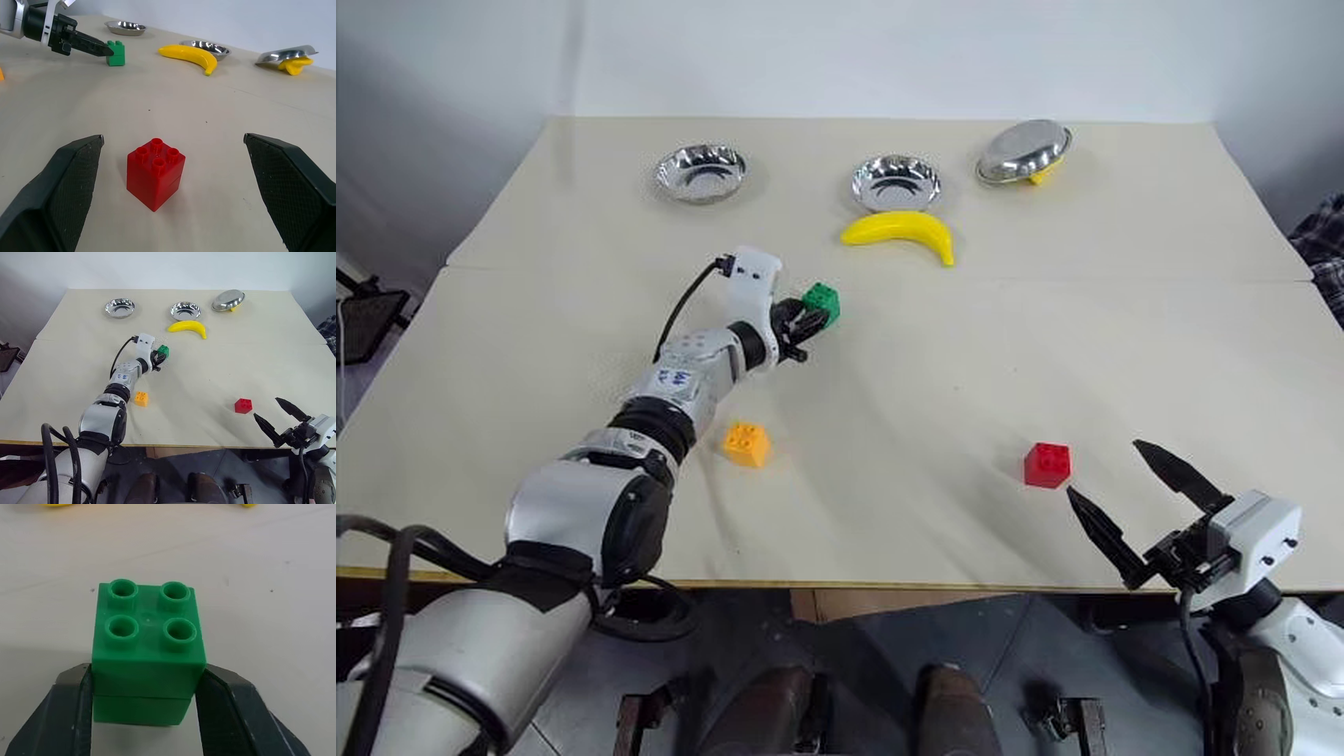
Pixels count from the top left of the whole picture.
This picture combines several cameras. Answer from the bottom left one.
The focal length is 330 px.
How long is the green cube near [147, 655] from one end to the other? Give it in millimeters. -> 45
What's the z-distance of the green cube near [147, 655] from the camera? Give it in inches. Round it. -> 4
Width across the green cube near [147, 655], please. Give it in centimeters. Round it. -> 3
